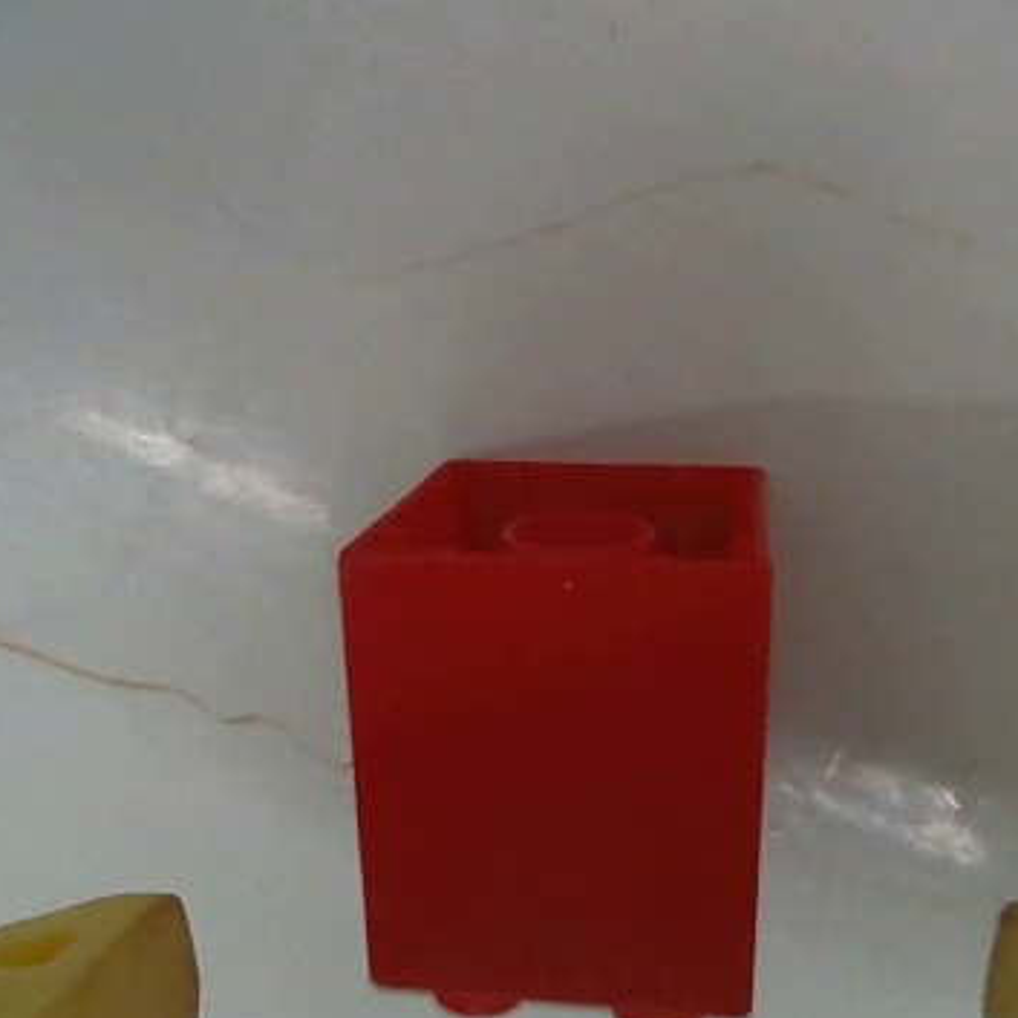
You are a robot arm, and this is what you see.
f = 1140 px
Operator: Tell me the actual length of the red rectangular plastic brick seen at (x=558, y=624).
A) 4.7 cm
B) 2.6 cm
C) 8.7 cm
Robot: A
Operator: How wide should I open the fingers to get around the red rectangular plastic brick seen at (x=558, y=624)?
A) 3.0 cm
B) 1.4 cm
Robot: A
